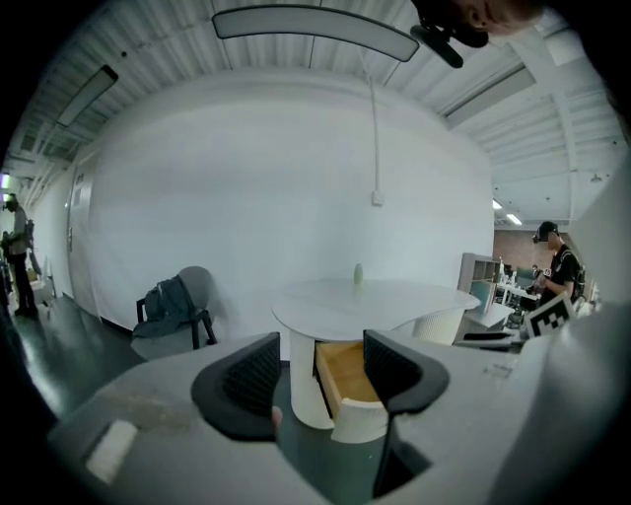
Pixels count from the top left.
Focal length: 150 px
Next, the distance between the spot at pixel (374, 185) and the spot at pixel (398, 277). Report lengths in inches. Format: JSON Answer: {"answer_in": 27.9}
How far from the camera would you say the spot at pixel (398, 277) is in inches? Format: JSON Answer: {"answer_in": 41.7}
From the camera, how far is the spot at pixel (406, 129) in inches? Format: JSON Answer: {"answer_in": 37.4}
please estimate depth for the spot at pixel (374, 185)
Report lengths in inches. Format: JSON Answer: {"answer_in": 37.6}
What is the distance between the camera and the spot at pixel (270, 123) in inches? Format: JSON Answer: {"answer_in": 31.5}
How far apart, point to point, are the spot at pixel (405, 236) and the spot at pixel (360, 244) in inches? Format: JSON Answer: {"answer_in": 15.4}
Determine the distance from the spot at pixel (319, 248) to the spot at pixel (270, 123). Report lengths in inches. Format: JSON Answer: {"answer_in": 37.1}
How far does the spot at pixel (360, 244) lie from the point of view of this shot in inches? Format: JSON Answer: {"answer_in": 38.7}
